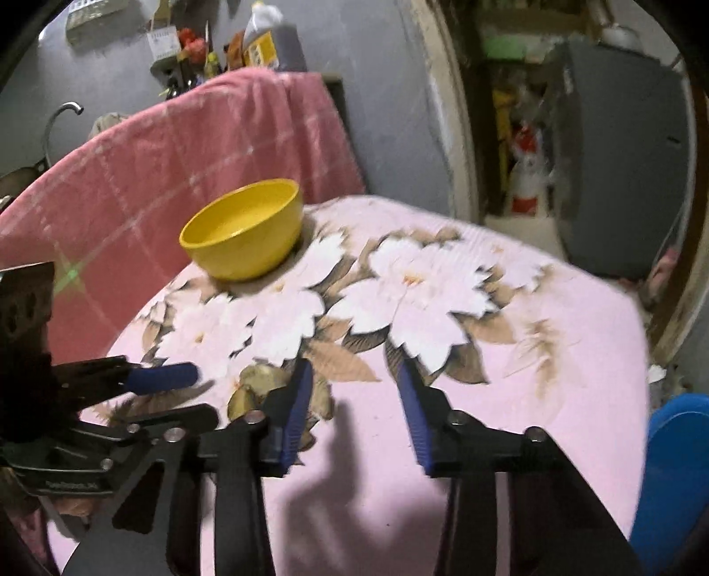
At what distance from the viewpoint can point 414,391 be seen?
0.094m

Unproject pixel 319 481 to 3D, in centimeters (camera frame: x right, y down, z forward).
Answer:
(-1.6, 9.5, 11.5)

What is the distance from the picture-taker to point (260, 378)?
0.156 m

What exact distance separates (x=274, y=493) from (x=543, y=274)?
0.735ft

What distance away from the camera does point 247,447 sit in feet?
0.209

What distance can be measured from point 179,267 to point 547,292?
39.9cm

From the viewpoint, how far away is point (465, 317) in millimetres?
150

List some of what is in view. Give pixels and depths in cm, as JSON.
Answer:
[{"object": "scraps", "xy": [253, 390], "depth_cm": 15.0}]

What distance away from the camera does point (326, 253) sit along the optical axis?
24.1cm

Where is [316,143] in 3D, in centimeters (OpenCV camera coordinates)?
(-6.5, -28.0, 44.5)

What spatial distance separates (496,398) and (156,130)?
16.91 inches

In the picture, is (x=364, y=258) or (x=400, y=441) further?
(x=364, y=258)

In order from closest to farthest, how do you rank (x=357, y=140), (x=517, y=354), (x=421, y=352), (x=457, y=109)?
(x=517, y=354), (x=421, y=352), (x=457, y=109), (x=357, y=140)

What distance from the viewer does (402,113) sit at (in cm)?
47.9

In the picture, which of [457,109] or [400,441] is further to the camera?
[457,109]

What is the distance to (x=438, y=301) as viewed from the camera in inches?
6.48

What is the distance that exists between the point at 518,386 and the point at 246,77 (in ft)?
1.663

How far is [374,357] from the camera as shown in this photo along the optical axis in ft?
0.529
